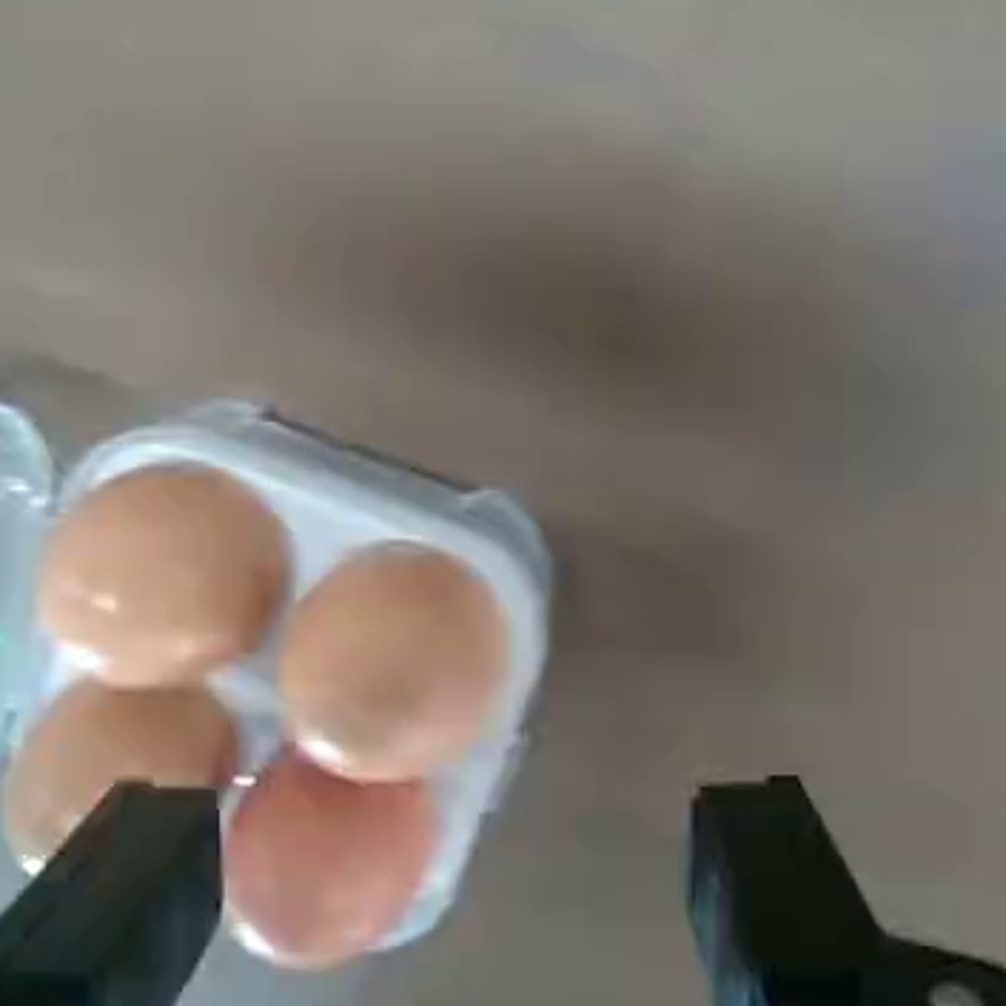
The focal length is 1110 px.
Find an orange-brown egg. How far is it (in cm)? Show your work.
Location: (394, 642)
Endpoints: (393, 545), (393, 779)
Span in pixels = 779 − 545 = 234 px
Real span ≈ 4.5 cm
Depth = focal length × real span ÷ span in pixels = 1110 × 4.5 ÷ 234 = 21.3 cm
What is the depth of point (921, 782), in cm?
25.5
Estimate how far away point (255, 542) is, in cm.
21.2
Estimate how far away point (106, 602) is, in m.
0.195
